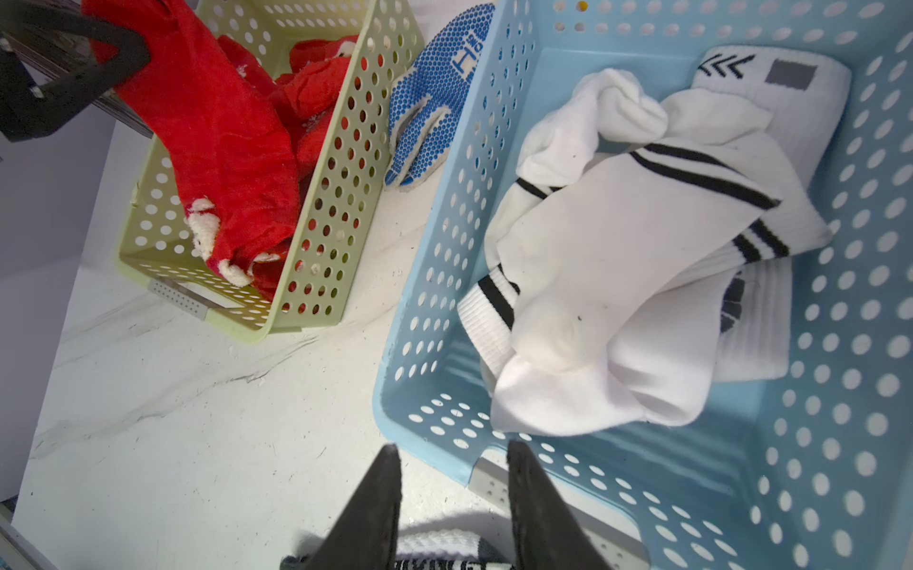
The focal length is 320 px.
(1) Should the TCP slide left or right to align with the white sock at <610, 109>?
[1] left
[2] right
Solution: 2
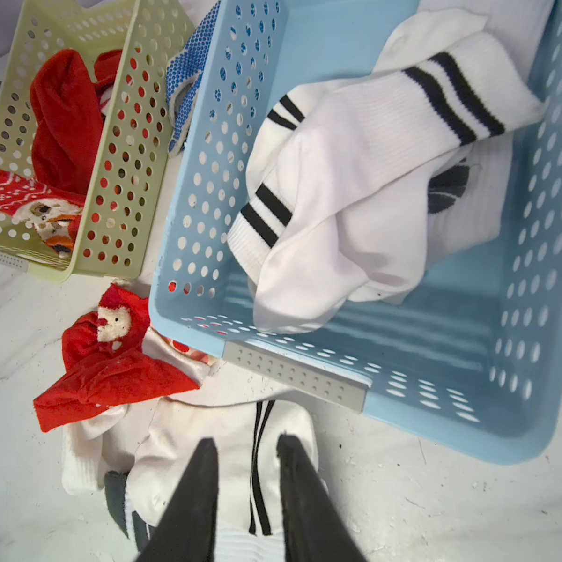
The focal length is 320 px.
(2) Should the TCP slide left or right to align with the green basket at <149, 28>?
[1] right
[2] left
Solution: 2
